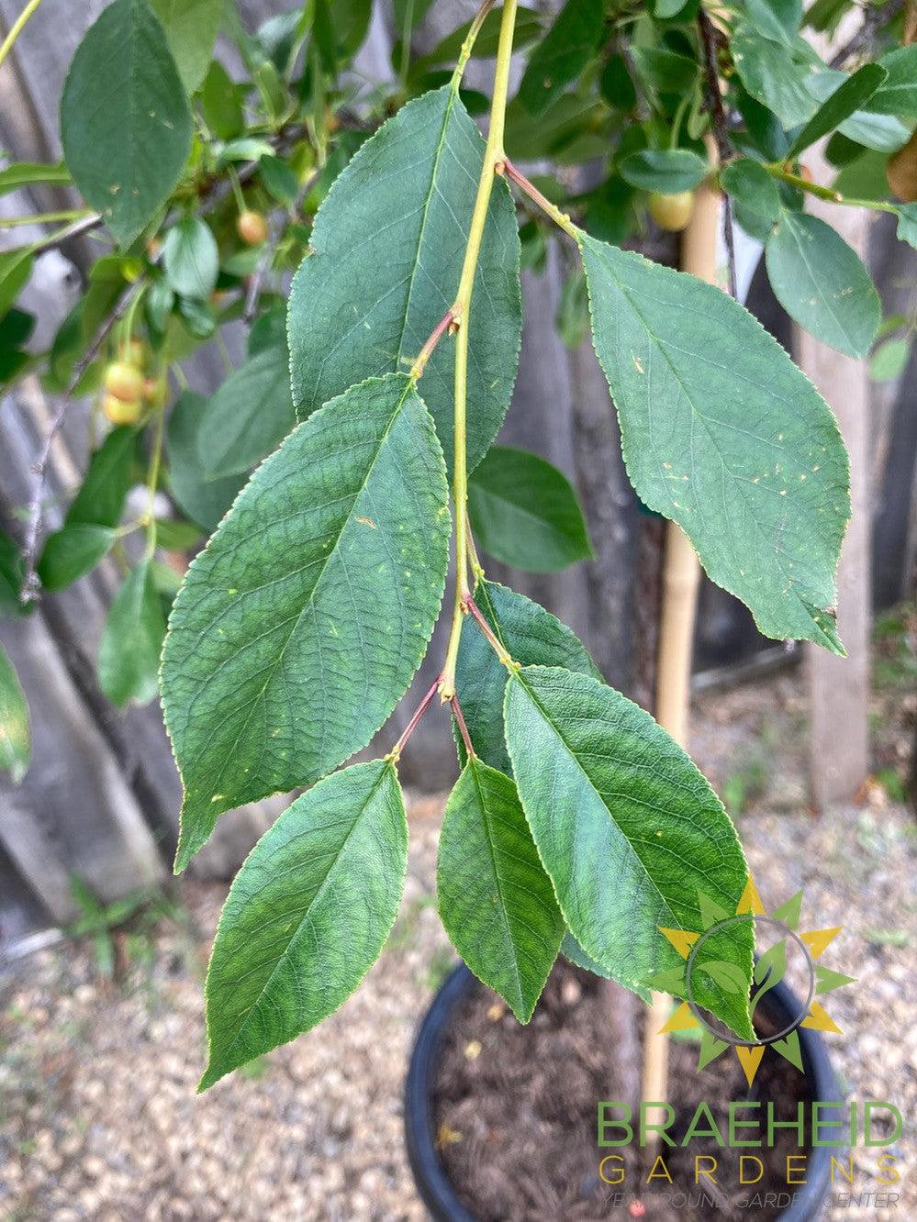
The yellow-green stem located at (827, 191) — how wide is it in reality in cm?
0.3 centimeters.
